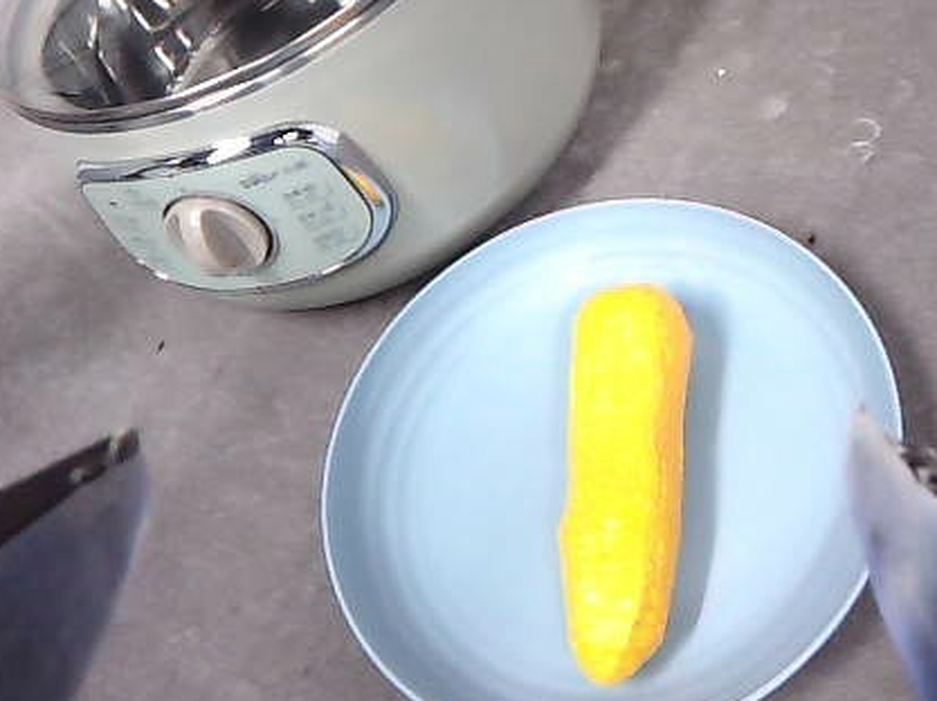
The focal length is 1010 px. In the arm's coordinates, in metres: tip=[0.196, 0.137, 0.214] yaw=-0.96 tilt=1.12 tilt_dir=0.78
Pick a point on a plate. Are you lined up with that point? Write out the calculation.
Plate: pixel (443, 470)
Going straight down, the gripper lands: below the picture
Gap right in the picture ≈ -0.091 m
Gap up in the picture ≈ 0.121 m
Picture right, in the arm's axes = (cos(yaw), sin(yaw)) = (cos(-0.96), sin(-0.96)) = (0.574, -0.819)
Picture up, in the arm's axes = (-sin(yaw), cos(yaw)) = (0.819, 0.574)
Move = gap right × picture right + gap up × picture up = -0.091 × (0.574, -0.819) + 0.121 × (0.819, 0.574) = (0.047, 0.144) m
Goal = tip + move = (0.196, 0.137) + (0.047, 0.144) = (0.243, 0.281) m
Distance to move = √(0.047² + 0.144²) = 0.151 m
Lined up (within 0.02 m)? 0.151 ≥ 0.02, so no
